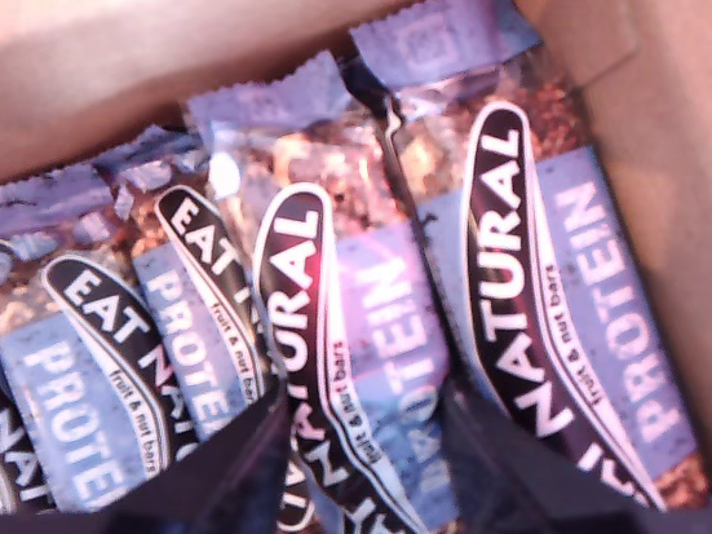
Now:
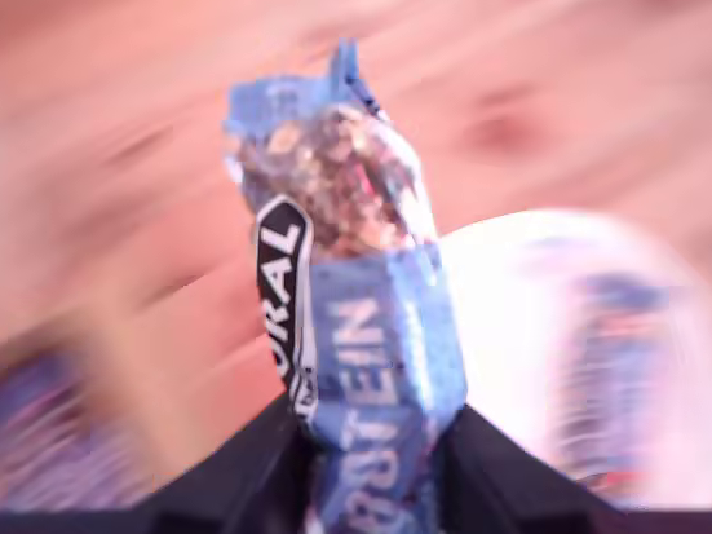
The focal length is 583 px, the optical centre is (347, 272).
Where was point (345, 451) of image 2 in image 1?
moved
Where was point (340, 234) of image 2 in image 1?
moved
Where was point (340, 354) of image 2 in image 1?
moved
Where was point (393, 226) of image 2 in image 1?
moved
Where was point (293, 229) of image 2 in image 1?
moved
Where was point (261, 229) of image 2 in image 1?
moved
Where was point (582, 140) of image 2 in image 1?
out of view
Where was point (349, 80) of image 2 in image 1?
moved
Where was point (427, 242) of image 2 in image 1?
moved
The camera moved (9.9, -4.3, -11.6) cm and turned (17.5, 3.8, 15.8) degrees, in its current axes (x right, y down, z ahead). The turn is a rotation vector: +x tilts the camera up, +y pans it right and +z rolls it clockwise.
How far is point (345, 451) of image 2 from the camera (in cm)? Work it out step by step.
In image 1: it moved, so can't triangulate
Depth by eye ≈ 9.8 cm
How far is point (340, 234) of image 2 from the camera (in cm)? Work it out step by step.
In image 1: it moved, so can't triangulate
Depth by eye ≈ 9.7 cm
